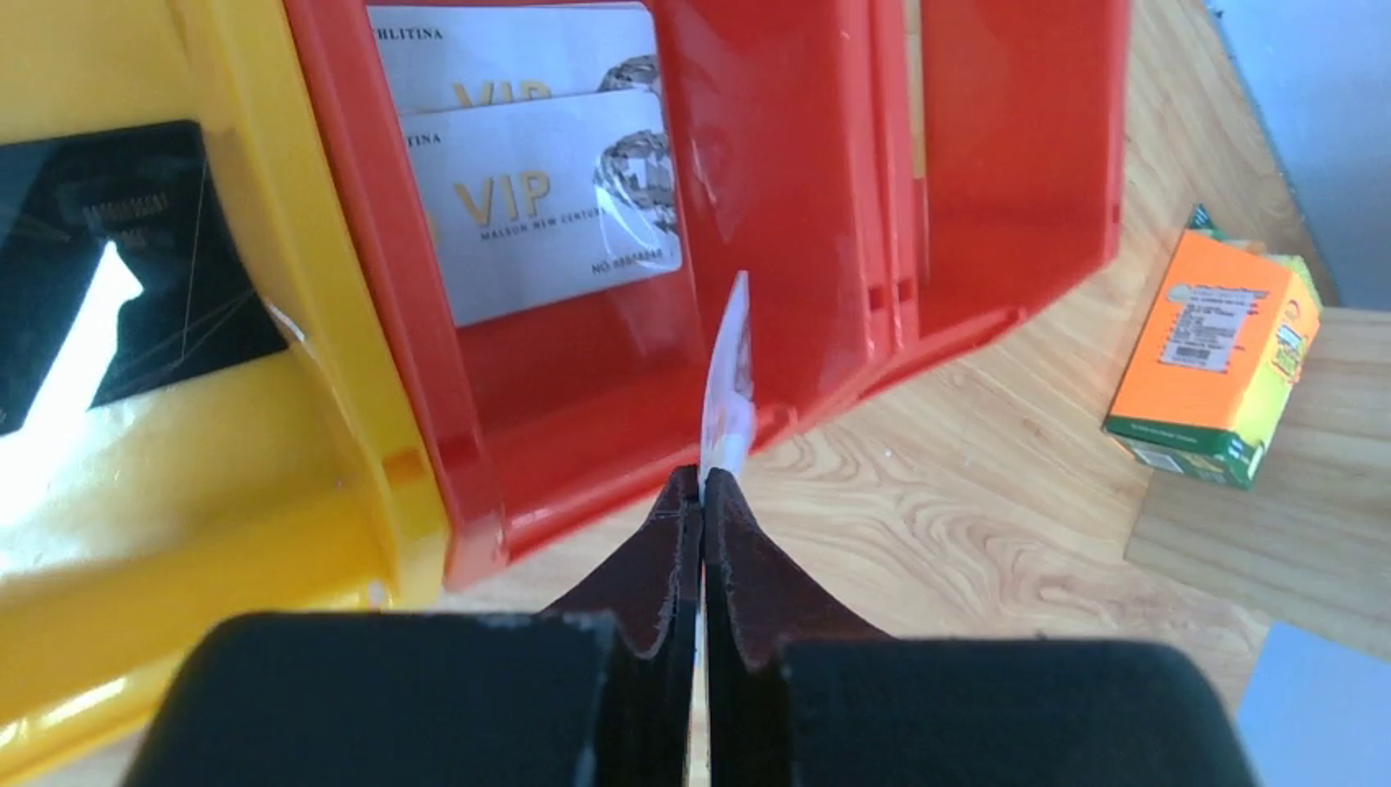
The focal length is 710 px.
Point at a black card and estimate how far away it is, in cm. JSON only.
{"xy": [104, 187], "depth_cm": 14.9}
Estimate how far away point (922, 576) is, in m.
0.367
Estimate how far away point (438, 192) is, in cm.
18.3
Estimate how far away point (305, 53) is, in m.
0.103
